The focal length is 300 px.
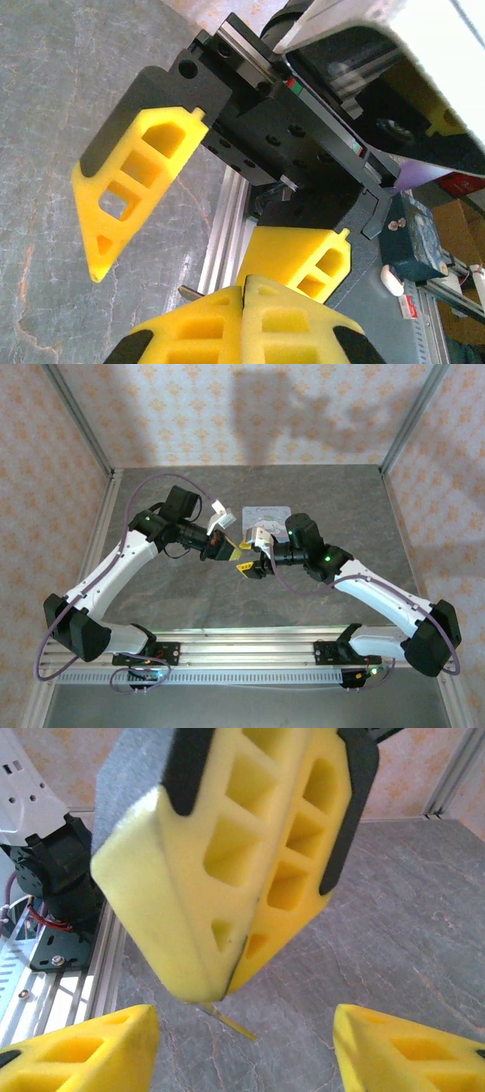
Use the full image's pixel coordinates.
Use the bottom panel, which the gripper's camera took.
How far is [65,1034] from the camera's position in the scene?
0.071 meters

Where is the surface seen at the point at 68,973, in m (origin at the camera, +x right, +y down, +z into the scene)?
(-0.225, 0.083, 0.371)

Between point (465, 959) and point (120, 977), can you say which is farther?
point (465, 959)

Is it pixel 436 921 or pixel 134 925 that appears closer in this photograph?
pixel 134 925

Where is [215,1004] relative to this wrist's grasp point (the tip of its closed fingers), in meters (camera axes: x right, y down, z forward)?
(-0.036, 0.080, 0.257)

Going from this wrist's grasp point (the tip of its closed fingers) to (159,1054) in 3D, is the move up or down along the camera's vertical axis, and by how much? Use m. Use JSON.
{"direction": "down", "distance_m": 0.120}

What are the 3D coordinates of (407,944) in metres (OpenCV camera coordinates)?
(0.232, 0.053, 0.423)

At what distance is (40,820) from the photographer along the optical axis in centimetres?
30.2

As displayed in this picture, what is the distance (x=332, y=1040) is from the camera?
328mm

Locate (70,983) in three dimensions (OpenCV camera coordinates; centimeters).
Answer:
(-21.4, 9.4, 36.0)

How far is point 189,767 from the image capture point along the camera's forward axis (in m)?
0.045

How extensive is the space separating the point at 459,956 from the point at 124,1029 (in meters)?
0.475

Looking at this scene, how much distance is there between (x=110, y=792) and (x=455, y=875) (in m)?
0.628

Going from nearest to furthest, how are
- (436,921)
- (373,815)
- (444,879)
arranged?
(436,921) < (444,879) < (373,815)

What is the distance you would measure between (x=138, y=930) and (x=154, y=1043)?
0.161 ft

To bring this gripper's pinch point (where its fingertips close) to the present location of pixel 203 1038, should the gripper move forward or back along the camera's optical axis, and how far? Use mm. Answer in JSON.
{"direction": "forward", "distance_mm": 230}

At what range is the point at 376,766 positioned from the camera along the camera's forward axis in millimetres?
74

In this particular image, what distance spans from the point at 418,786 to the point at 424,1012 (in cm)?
58.4

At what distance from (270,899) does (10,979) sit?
0.423 m

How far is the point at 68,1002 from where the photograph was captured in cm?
34.5

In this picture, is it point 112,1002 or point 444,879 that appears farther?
point 444,879

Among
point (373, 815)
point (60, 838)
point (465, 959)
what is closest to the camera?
point (60, 838)

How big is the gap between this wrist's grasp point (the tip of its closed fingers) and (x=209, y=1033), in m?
0.260

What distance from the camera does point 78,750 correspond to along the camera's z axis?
0.559 metres

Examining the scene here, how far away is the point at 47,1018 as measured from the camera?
0.331 meters

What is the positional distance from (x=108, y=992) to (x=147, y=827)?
0.364 m

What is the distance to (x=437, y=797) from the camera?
719mm
